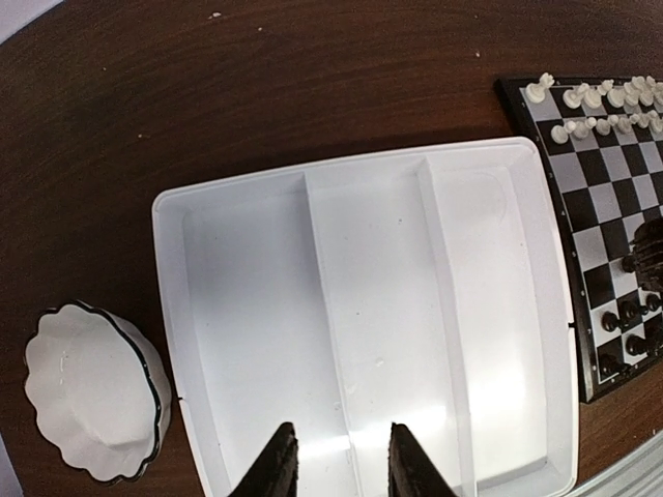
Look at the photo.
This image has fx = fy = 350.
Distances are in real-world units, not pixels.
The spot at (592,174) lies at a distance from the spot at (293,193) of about 24.8 cm.
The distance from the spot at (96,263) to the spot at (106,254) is 1.3 cm.
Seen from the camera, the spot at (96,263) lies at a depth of 24.3 cm.
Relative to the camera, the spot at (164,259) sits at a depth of 20.7 cm.
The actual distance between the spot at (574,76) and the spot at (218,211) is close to 34.1 cm.
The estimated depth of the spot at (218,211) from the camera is 24.5 cm.
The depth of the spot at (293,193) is 24.6 cm.
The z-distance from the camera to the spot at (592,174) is 23.7 cm.
